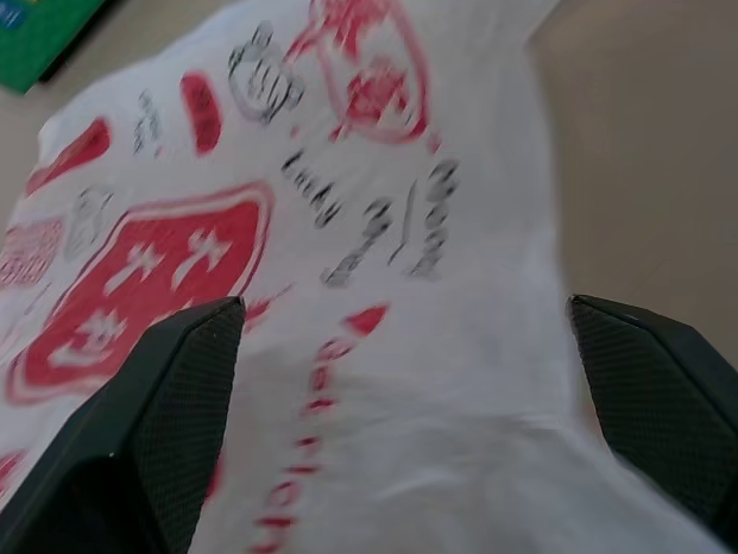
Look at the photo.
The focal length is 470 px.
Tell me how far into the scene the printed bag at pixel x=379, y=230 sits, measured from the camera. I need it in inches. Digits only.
6.5
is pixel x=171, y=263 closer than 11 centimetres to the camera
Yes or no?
No.
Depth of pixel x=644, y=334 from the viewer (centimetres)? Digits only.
7.6
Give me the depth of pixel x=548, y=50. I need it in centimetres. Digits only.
15.4
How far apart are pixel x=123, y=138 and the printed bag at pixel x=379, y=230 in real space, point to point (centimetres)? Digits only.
16.4
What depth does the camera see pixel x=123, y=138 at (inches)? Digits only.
9.5
